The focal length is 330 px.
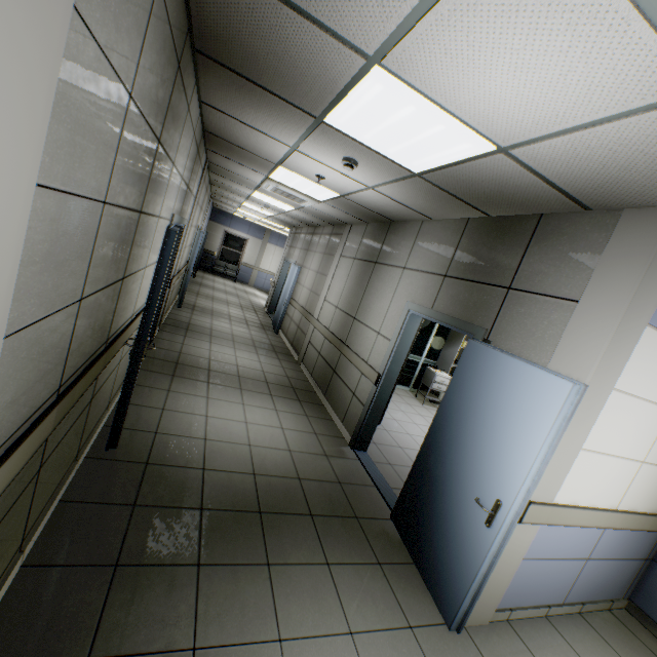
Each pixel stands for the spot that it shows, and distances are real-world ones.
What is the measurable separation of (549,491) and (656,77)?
247 cm

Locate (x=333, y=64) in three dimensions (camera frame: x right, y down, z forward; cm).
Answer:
(3, -153, 190)

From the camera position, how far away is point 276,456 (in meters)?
3.80

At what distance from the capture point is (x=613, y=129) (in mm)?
1604

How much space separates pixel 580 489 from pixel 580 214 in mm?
2167

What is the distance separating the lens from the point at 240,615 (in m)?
2.05

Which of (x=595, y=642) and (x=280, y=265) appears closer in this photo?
(x=595, y=642)

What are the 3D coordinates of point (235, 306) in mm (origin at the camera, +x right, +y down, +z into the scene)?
(-3226, -766, 11406)

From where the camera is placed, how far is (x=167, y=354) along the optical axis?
5449 millimetres

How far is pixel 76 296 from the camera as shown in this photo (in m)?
1.55

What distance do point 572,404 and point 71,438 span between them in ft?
11.0

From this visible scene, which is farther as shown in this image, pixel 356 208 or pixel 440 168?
pixel 356 208

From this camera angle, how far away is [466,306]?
11.2 feet

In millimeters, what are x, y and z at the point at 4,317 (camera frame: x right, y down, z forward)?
(-923, -31, 937)

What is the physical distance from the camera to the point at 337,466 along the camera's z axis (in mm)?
4043

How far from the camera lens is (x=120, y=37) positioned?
121cm

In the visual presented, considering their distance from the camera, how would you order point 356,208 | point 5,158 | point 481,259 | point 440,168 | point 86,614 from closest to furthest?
point 5,158 → point 86,614 → point 440,168 → point 481,259 → point 356,208

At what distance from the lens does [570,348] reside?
7.74ft

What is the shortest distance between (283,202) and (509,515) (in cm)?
693

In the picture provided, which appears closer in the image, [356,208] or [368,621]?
[368,621]

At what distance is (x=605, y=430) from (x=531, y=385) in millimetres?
711

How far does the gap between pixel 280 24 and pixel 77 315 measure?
72.3 inches

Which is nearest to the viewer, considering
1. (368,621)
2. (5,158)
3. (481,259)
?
(5,158)
